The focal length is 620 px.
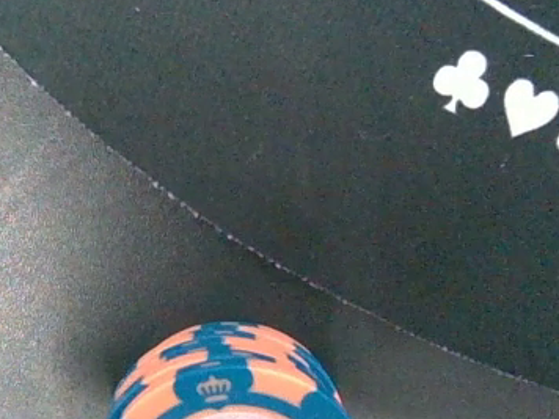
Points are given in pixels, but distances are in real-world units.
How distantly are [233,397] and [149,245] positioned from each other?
0.104 feet

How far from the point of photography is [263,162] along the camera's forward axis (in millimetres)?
100

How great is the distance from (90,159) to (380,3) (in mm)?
51

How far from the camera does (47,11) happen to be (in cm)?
9.3

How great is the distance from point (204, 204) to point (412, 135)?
35 millimetres

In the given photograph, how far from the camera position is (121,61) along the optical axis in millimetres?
95

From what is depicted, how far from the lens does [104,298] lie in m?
0.10

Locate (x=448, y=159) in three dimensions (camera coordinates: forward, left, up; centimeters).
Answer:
(10.3, -2.6, 0.8)

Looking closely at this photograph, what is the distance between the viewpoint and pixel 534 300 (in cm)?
10.9

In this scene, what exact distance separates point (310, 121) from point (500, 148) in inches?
1.20

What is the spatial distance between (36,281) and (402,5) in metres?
0.07

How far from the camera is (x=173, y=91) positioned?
97 millimetres

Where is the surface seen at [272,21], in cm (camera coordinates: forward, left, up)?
(9.6, 0.1, 2.9)

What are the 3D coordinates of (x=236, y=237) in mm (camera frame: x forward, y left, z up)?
(103, 7, -5)

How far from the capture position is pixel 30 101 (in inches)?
3.82

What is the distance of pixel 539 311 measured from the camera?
0.11m

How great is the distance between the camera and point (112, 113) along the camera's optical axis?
3.81 inches

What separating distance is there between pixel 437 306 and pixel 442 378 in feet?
0.05
